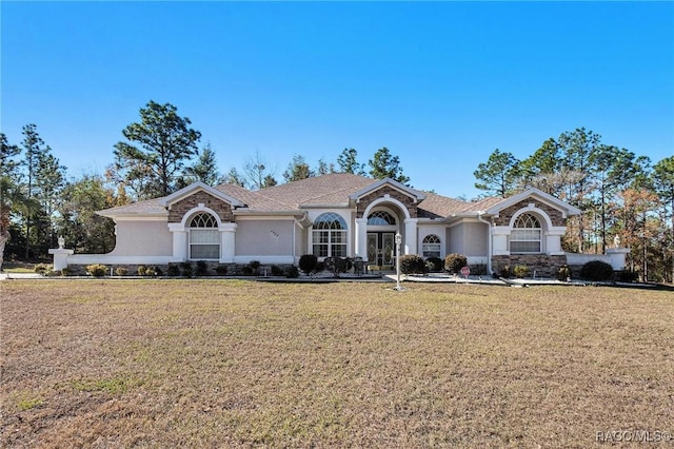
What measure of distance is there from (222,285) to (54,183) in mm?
36887

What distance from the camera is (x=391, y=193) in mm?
20672

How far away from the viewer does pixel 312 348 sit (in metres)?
6.74

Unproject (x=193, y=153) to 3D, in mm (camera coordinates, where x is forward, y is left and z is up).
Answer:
(38312, 15340, 7586)

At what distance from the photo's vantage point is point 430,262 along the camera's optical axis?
19547mm

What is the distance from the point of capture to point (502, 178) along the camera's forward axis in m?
38.2

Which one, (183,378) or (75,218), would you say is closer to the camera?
(183,378)

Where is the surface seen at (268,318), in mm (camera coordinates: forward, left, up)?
(8852, 1701, -2324)

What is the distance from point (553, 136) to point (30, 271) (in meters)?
43.1

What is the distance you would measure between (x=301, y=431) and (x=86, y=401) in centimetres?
304

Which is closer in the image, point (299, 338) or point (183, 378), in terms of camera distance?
point (183, 378)

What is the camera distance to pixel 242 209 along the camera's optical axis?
62.6ft

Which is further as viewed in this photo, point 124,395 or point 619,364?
point 619,364

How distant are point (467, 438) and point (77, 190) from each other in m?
41.0

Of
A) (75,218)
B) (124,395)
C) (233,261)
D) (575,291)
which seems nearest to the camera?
(124,395)

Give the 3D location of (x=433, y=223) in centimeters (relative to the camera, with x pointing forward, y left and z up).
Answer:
(2209, -593, 3)

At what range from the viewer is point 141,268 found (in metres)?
18.5

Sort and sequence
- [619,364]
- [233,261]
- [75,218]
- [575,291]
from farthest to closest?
[75,218] → [233,261] → [575,291] → [619,364]

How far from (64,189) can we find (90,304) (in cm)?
3655

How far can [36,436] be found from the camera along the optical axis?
4039 millimetres

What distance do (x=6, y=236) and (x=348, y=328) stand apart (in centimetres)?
2085

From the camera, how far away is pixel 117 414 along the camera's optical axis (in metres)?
4.46

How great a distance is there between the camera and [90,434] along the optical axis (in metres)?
4.04
